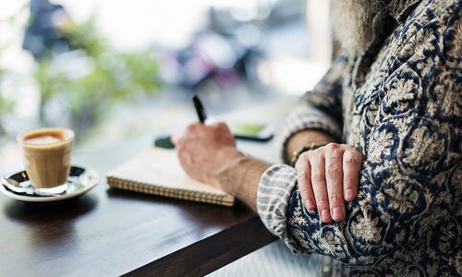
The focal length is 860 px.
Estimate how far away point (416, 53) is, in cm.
103.4
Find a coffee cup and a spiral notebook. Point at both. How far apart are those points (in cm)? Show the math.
Coffee cup: pixel (47, 158), depth ≈ 122.3 cm
Spiral notebook: pixel (164, 178), depth ≈ 126.8 cm
Difference in the image plane ≈ 16.4 cm
Depth difference = 126.8 − 122.3 = 4.5 cm
Distance = √(difference in the image plane² + depth difference²) = √(16.4² + 4.5²) = 17.0 cm
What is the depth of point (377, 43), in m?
1.224
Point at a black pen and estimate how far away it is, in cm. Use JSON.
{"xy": [199, 109], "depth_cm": 133.5}
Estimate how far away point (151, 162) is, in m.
1.335
